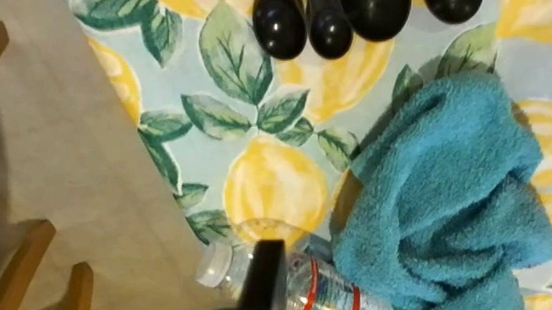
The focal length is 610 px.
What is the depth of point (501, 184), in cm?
38.6
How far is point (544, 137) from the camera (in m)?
0.409
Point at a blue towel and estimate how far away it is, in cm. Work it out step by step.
Position in the image: (447, 225)
Opposite edges: (375, 294), (540, 154)
Size in pixels = sqrt((540 - 375)**2 + (294 - 154)**2) = 216 px
Actual size ~ 13.5 cm
Distance = focal length * actual size / size in pixels = 610 * 13.5 / 216 = 38.1 cm
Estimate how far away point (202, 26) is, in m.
0.331
